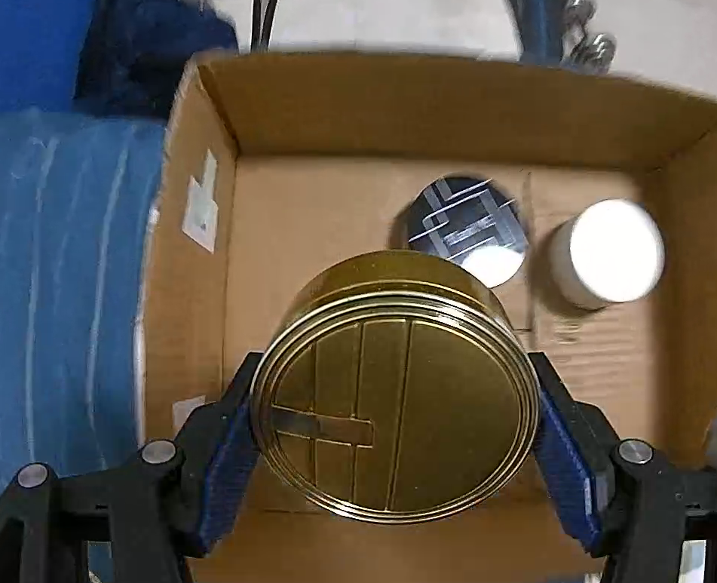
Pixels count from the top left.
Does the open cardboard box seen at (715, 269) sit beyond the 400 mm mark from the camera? no
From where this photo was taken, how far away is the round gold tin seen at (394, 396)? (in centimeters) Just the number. 9.4
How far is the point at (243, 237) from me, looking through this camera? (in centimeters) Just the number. 29.9
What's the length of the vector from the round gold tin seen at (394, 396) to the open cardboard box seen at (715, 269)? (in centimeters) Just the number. 28.1
